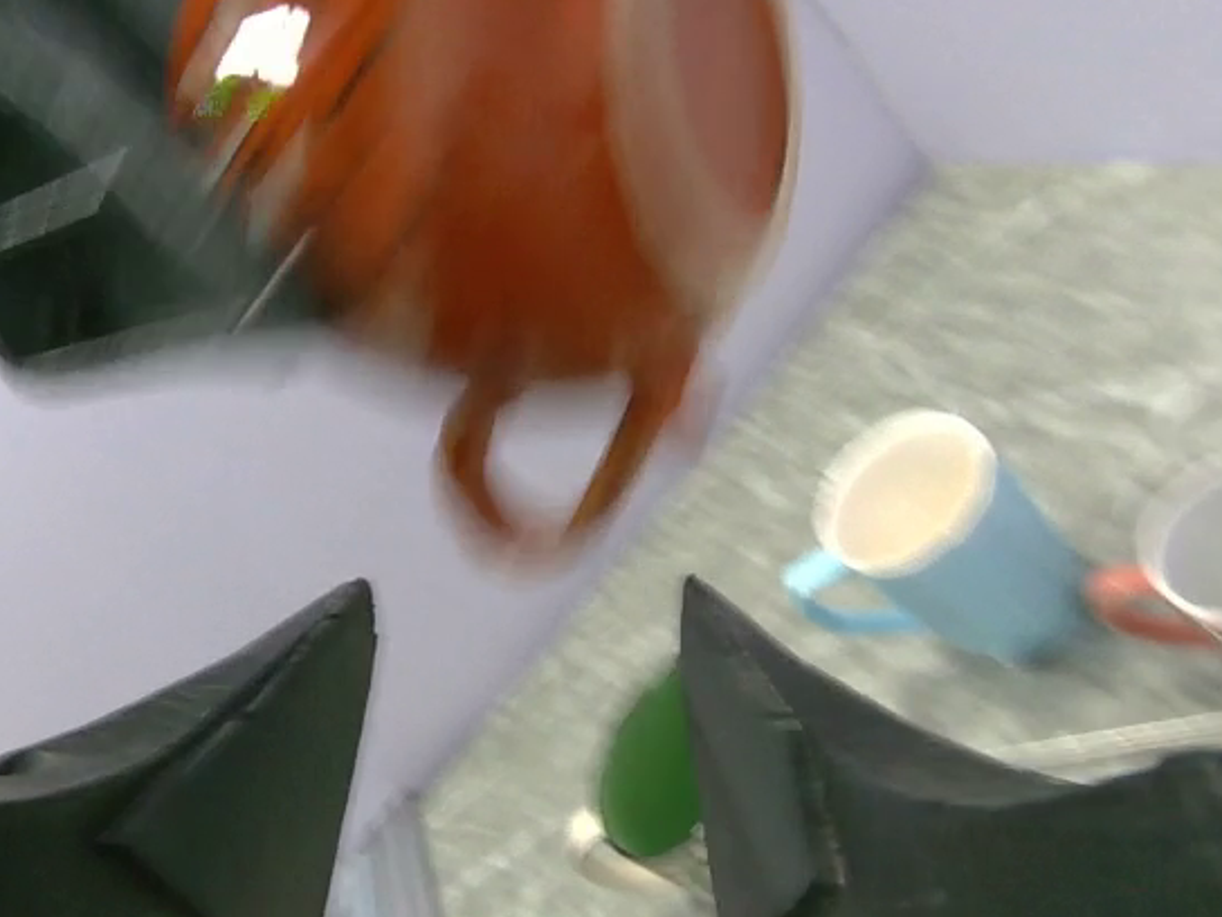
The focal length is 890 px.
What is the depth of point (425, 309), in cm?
10.7
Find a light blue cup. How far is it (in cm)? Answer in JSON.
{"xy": [924, 513], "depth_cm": 39.7}
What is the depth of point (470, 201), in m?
0.101
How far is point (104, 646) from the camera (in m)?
0.670
